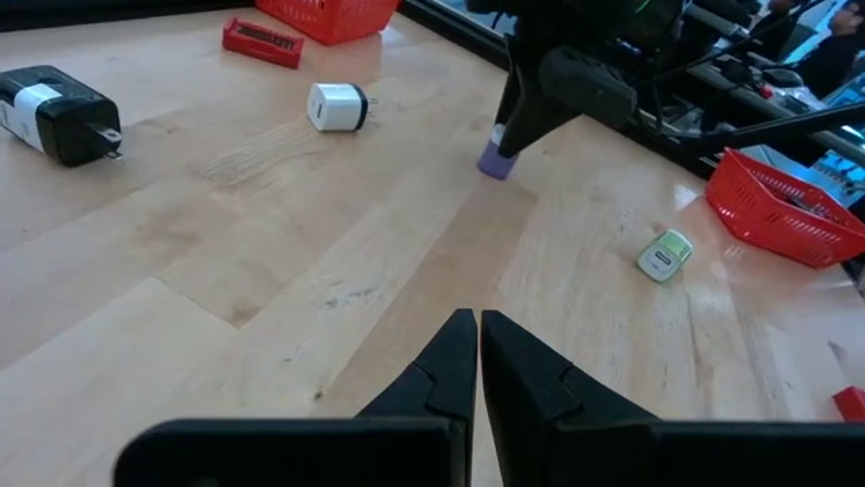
If the white charger at (335, 104) and the black adapter at (61, 115) were packed in a box in reverse order from how the photo shows them, which side would the white charger at (335, 104) be on, left or right? left
Which of the black adapter at (61, 115) or the white charger at (335, 104) would come nearer the other if slid leftward in the camera's view? the white charger
If depth is the z coordinate along the optical axis, pointing away from the lens, is the depth of the white charger at (335, 104) higher than that of the black adapter at (61, 115)? yes
